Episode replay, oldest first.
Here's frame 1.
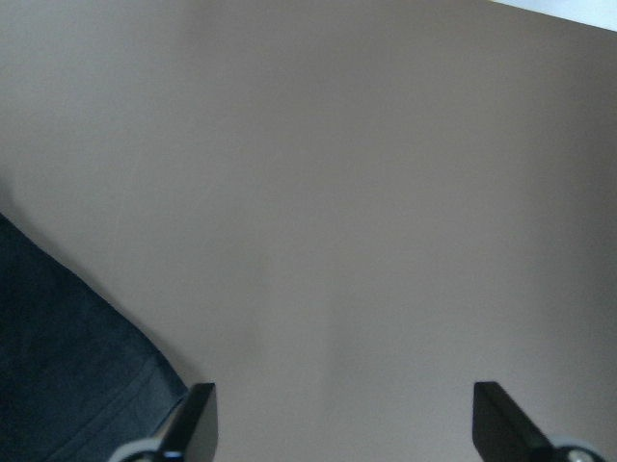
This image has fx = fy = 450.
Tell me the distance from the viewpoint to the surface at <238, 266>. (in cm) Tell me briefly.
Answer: Estimated at 23.7 centimetres.
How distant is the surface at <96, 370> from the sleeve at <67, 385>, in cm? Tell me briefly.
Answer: Roughly 1.3 centimetres in a straight line.
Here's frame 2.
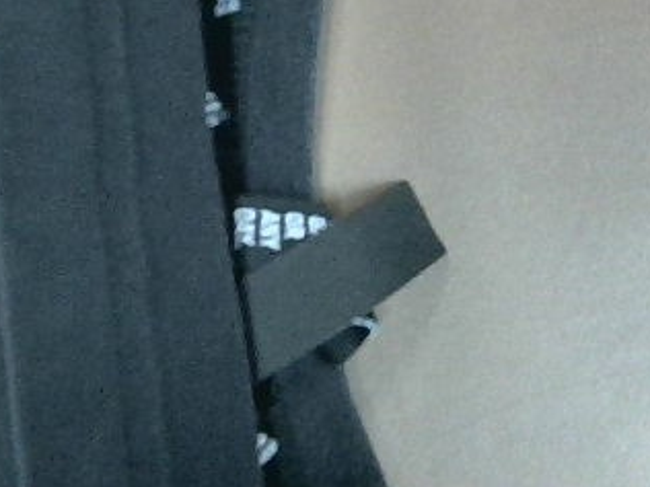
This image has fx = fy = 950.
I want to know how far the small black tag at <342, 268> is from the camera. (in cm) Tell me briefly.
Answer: Approximately 18.7 centimetres.
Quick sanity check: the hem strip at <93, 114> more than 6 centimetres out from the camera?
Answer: yes
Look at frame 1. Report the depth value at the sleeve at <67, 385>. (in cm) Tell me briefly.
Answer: I'd estimate 19.9 centimetres.
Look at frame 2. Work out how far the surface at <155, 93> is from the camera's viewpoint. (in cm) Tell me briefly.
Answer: Approximately 15.5 centimetres.
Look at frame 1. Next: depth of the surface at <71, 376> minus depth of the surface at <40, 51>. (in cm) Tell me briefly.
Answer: My estimate is -7.2 centimetres.
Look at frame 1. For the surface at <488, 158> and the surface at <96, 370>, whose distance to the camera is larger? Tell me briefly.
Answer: The surface at <488, 158> sits farther back.
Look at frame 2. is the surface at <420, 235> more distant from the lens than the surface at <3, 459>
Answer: yes
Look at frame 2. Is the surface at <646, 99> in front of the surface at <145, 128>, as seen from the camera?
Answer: no
